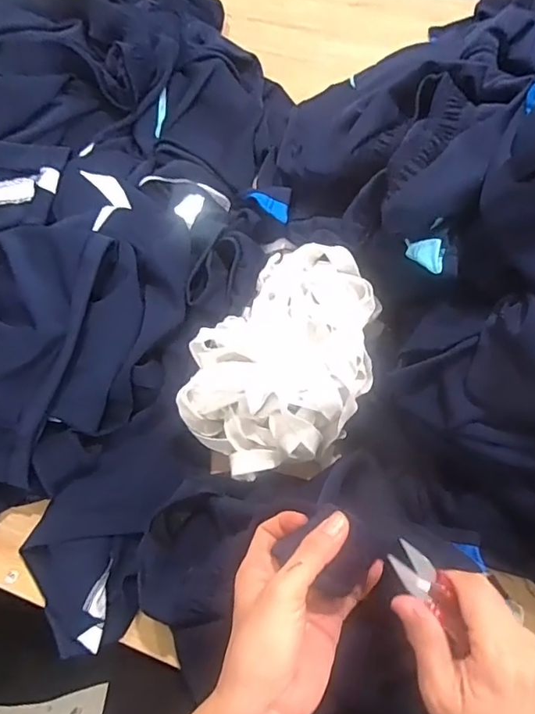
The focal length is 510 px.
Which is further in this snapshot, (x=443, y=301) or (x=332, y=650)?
(x=443, y=301)

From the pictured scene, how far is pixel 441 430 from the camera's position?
1.436 feet

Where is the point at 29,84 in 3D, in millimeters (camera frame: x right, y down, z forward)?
(-286, -328, 654)

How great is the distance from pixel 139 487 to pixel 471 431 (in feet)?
1.119

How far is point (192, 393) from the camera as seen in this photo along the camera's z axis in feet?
1.596

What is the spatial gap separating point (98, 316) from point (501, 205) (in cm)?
36.7

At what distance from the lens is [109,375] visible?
0.502m

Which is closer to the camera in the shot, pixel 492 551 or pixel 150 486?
pixel 492 551

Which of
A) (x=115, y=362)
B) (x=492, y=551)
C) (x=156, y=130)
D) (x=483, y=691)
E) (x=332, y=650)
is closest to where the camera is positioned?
(x=483, y=691)

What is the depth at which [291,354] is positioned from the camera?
466 millimetres

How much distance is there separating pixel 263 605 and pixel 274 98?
0.804 meters

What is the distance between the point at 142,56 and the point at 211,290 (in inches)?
14.47

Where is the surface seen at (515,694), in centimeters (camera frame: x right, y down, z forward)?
(13.3, 18.0, 25.6)

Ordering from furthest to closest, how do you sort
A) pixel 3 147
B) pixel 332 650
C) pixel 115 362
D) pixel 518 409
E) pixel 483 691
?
pixel 3 147
pixel 115 362
pixel 518 409
pixel 332 650
pixel 483 691

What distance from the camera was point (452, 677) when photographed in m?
0.269

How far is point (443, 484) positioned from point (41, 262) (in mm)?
438

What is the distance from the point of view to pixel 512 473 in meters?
0.422

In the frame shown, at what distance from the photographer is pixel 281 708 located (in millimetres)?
269

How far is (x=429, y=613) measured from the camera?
279mm

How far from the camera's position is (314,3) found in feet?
3.387

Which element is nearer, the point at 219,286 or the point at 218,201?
the point at 219,286

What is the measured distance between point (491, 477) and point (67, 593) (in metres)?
0.405

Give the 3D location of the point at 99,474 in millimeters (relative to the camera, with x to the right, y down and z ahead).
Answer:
(-172, 123, 535)
